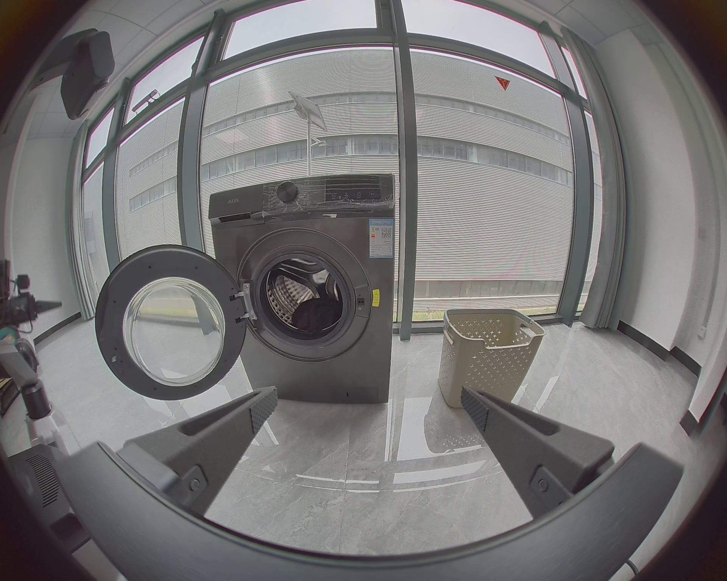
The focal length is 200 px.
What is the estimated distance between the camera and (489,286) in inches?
47.92

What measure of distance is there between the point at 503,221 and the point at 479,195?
0.241 meters

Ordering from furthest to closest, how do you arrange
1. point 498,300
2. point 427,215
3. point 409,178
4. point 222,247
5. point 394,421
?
1. point 498,300
2. point 427,215
3. point 409,178
4. point 394,421
5. point 222,247

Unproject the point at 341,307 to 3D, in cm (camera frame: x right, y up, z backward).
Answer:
(-7.3, -5.3, -62.0)

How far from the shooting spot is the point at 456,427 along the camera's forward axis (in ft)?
1.951

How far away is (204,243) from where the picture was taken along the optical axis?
3.837 feet

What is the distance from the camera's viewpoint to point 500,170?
3.143 feet

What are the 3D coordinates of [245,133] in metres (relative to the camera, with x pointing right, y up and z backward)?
(-0.769, 1.020, -0.942)

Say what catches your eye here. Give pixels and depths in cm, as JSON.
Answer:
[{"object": "drum", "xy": [308, 300], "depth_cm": 67.8}]

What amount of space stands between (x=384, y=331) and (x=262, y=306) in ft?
1.336

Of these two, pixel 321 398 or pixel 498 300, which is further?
pixel 498 300

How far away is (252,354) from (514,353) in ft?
3.130

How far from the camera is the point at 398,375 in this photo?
899 millimetres

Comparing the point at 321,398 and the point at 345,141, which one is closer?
the point at 321,398

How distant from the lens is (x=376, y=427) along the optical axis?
629 millimetres

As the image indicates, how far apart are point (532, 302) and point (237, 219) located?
1882 millimetres

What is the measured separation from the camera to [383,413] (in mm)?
691

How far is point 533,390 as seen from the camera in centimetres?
67.7
